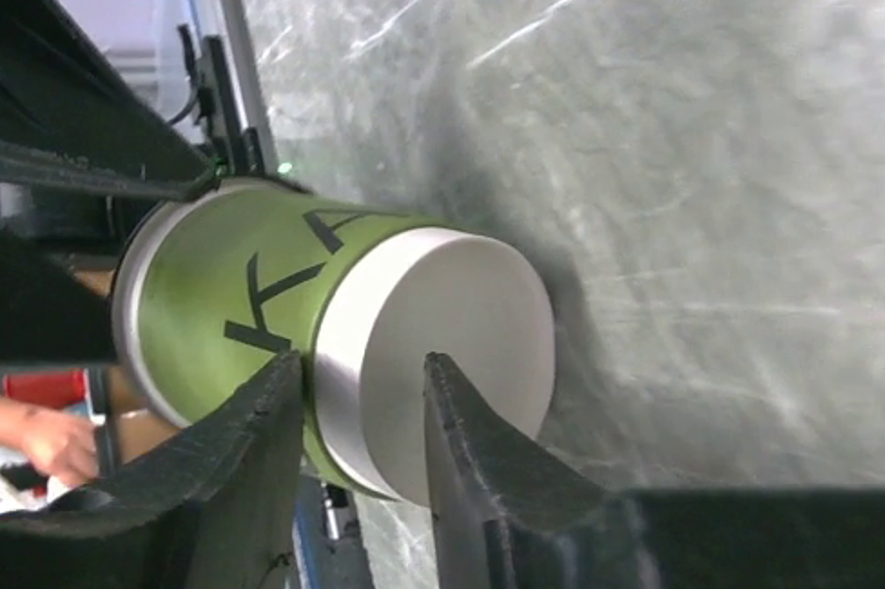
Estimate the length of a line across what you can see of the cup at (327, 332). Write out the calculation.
Actual size ≈ 12.3 cm
Edge pixels: (122, 264), (547, 405)
Apparent size = √((547 − 122)² + (405 − 264)²) = 448 px
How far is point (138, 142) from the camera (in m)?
0.167
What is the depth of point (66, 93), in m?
0.165
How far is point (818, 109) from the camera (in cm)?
10.7
